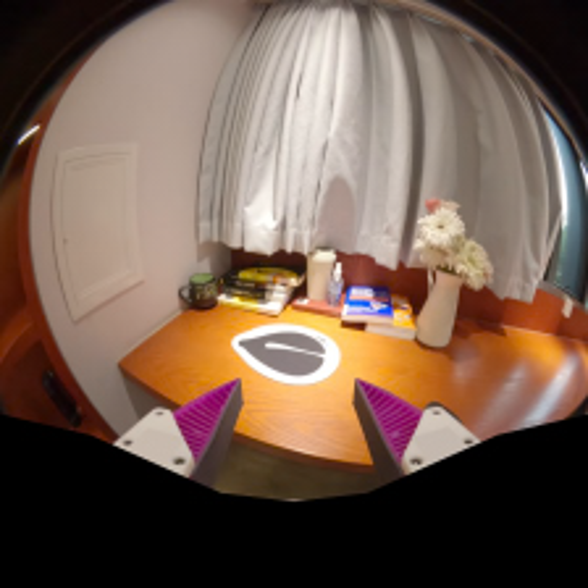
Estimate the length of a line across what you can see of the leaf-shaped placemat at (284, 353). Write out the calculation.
Physical span: about 25.1 cm
Edges: (234, 348), (338, 360)
Span in pixels = sqrt((338 - 234)^2 + (360 - 348)^2) = 105 px
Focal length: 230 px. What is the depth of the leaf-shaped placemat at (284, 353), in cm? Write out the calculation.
Distance from the camera = focal length * physical span / span in pixels = 230 * 25.1 / 105 = 55.0 cm
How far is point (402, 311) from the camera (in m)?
0.665
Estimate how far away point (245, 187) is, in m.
0.571
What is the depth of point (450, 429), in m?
0.071
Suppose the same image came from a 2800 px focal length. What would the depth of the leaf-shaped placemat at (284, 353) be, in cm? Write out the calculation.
Distance from the camera = focal length * physical span / span in pixels = 2800 * 25.1 / 105 = 669.3 cm
